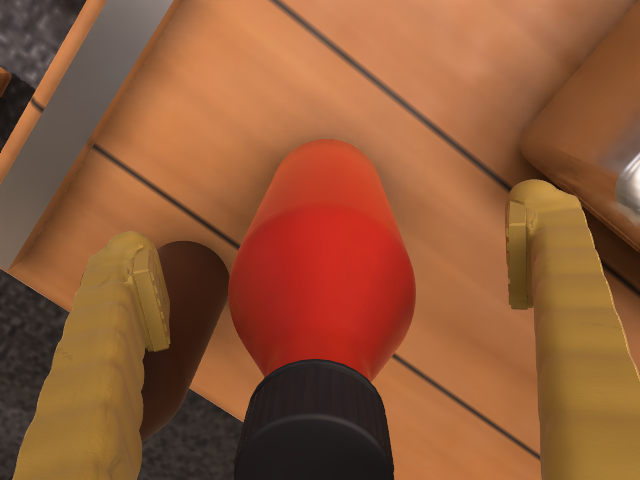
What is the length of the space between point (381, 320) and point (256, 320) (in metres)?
0.038

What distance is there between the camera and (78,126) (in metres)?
0.334

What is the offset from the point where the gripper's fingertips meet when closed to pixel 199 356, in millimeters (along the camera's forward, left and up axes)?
(58, 68, -57)

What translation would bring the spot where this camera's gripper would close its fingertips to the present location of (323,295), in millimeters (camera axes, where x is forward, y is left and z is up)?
(-73, 4, -11)

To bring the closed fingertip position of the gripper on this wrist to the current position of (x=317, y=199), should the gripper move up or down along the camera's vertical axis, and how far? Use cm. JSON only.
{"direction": "up", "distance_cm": 1.9}

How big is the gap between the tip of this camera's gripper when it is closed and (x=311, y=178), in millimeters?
32

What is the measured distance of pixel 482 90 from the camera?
340 millimetres

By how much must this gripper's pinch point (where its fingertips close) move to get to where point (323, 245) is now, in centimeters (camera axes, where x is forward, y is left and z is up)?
(-5.7, 0.4, 0.3)

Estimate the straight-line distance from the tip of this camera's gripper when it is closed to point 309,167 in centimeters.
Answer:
4.9

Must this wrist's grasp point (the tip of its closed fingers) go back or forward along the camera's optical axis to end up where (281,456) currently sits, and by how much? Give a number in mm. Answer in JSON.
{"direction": "back", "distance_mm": 120}

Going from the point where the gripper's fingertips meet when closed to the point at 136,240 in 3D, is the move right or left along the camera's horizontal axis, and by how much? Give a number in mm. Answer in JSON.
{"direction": "left", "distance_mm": 77}

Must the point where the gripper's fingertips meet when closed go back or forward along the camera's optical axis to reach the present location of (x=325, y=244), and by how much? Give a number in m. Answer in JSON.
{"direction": "back", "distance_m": 0.057}

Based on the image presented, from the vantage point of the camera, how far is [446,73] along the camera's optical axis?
337 millimetres

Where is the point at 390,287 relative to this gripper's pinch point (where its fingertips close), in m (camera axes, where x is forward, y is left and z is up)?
(-0.055, -0.018, -0.011)

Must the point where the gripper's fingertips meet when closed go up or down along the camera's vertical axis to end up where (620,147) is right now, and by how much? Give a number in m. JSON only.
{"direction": "up", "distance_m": 0.044}

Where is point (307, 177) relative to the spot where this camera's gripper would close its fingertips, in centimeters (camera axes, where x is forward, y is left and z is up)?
(0.7, 1.0, 3.2)

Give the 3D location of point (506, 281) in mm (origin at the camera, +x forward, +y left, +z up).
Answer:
(379, -128, -28)

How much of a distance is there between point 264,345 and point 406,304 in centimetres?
5.4

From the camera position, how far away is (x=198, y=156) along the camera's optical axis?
35.7cm

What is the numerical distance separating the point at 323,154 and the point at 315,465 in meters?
0.200
